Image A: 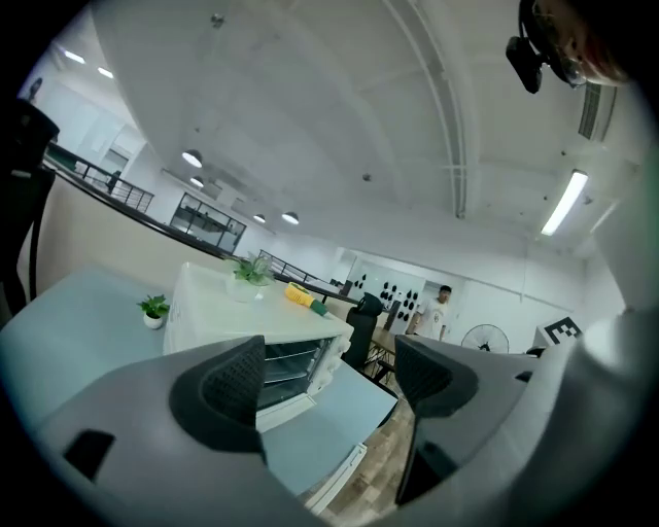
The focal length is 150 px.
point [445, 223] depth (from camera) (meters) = 2.96
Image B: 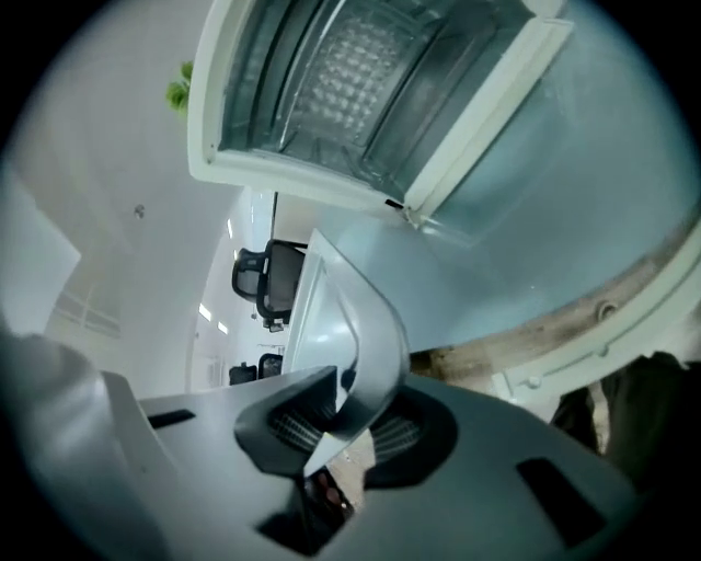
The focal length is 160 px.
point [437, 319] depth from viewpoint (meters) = 0.16
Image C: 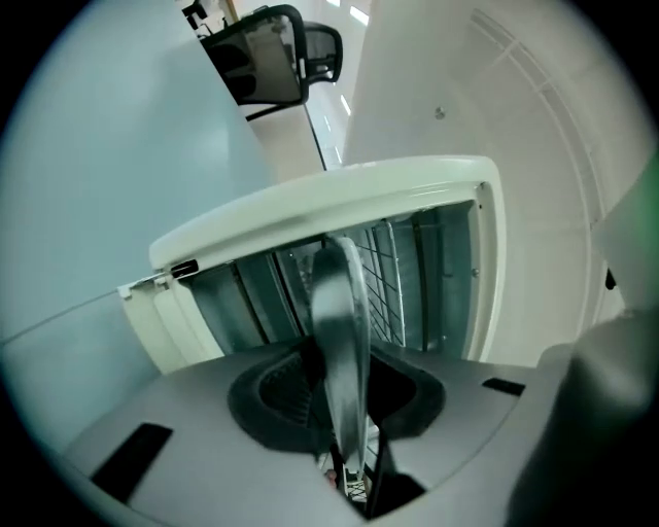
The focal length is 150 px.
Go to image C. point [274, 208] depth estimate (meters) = 0.07
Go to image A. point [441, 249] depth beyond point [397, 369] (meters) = 2.82
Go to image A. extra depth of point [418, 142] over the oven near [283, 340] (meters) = 1.73
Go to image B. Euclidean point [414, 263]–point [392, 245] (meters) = 0.06
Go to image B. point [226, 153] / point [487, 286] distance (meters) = 0.26
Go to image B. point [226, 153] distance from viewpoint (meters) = 0.11
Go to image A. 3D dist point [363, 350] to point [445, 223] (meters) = 3.24
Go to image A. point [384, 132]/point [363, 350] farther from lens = point [384, 132]
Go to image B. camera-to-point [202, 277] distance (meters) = 2.14
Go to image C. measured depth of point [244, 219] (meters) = 0.07
